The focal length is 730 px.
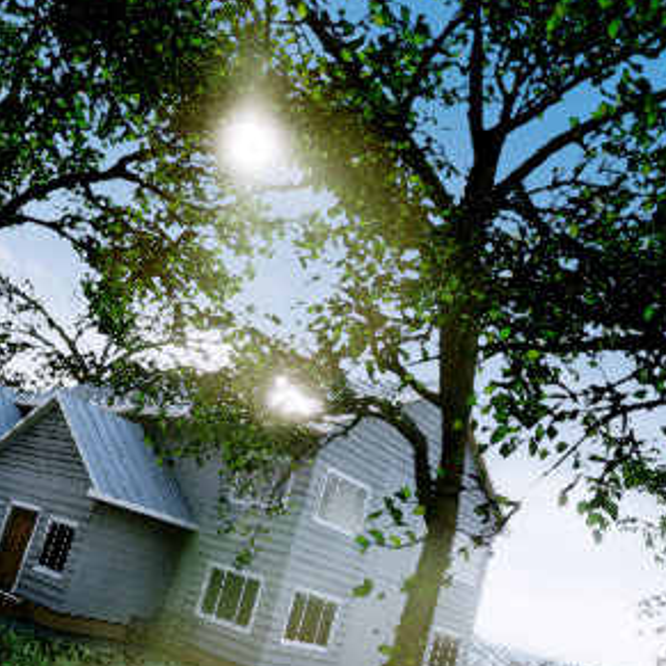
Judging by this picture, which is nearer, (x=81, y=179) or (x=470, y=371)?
(x=470, y=371)

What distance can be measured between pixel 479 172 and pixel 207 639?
14.3 meters

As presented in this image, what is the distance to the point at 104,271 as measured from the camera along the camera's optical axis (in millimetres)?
16768

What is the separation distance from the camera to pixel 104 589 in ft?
55.8

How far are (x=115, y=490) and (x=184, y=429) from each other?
4092 millimetres

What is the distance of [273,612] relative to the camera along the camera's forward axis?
53.1ft

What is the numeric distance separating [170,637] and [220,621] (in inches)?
70.7

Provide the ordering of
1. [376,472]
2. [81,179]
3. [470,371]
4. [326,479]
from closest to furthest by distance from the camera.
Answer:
[470,371] → [81,179] → [326,479] → [376,472]

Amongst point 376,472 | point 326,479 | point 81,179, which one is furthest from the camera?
point 376,472

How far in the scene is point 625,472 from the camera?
4883mm

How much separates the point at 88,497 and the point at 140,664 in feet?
14.5

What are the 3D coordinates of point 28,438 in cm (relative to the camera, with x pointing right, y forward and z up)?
(-869, 2009, -309)

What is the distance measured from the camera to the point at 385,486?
64.7 feet

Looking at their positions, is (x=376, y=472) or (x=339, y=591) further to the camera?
(x=376, y=472)

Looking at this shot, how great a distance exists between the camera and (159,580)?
1828cm

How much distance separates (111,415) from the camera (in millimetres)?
20758

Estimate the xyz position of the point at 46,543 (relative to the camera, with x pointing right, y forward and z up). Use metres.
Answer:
(-7.27, 17.52, -5.39)

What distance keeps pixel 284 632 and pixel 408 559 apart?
525cm

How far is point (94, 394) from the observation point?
25262 millimetres

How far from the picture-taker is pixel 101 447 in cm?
1858

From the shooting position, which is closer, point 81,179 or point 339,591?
point 81,179

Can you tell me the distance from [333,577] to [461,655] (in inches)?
307

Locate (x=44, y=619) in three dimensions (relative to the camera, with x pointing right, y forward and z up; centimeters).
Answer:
(-691, 1625, -686)
